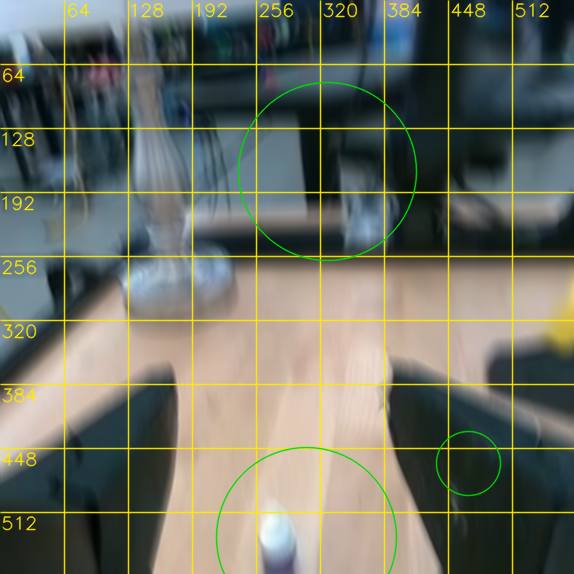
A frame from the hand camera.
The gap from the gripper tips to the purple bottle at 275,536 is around 187 millimeters.
